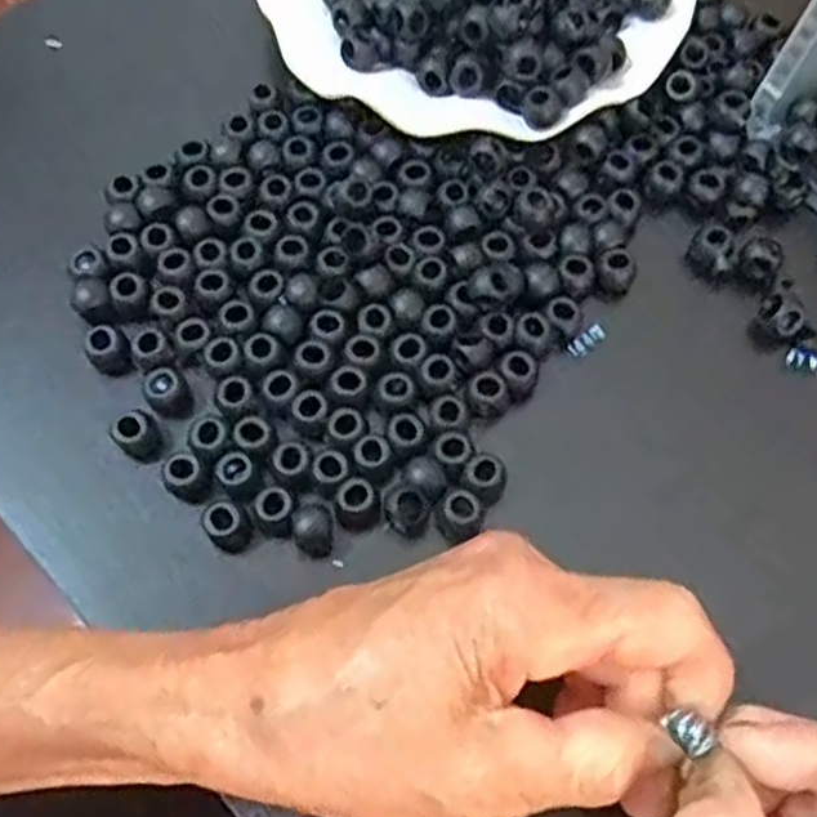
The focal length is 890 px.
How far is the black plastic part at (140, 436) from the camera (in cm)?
30.4
